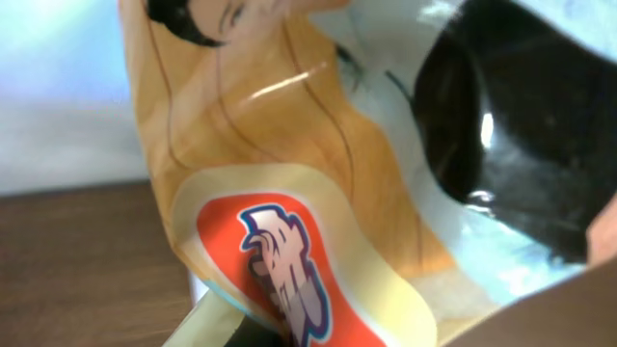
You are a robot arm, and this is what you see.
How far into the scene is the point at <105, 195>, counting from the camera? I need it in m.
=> Approximately 0.319 m.
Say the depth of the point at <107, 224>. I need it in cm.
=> I'd estimate 30.5 cm.
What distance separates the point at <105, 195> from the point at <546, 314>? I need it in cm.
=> 43.5 cm or so.
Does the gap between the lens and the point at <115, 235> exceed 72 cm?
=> no
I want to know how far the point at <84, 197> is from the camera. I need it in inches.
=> Its depth is about 12.5 in.
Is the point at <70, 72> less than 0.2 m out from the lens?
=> no
